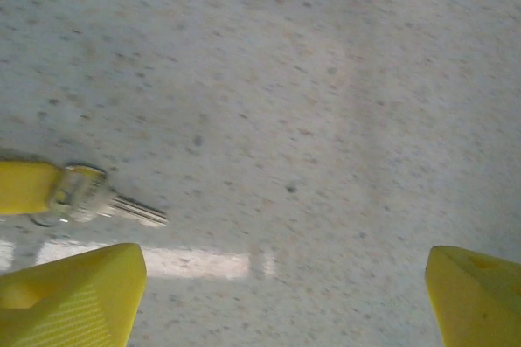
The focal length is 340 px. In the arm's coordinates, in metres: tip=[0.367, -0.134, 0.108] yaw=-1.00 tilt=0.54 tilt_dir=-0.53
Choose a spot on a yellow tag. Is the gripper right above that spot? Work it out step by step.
Yellow tag: at (26, 186)
Spot straight below the gripper: (198, 165)
Offset right in the image ≈ -0.072 m
Offset up in the image ≈ 0.002 m
Image right, in the arm's axes = (cos(yaw), sin(yaw)) = (cos(-1.00), sin(-1.00)) = (0.540, -0.841)
Image up, in the arm's axes = (-sin(yaw), cos(yaw)) = (0.841, 0.540)
Move = offset right × image right + offset up × image up = -0.072 × (0.540, -0.841) + 0.002 × (0.841, 0.540) = (-0.037, 0.062) m
New position = tip + move = (0.367, -0.134) + (-0.037, 0.062) = (0.330, -0.072) m
Length of the move = √((-0.037)² + 0.062²) = 0.072 m
Lined up (within 0.02 m)? 0.072 ≥ 0.02, so no
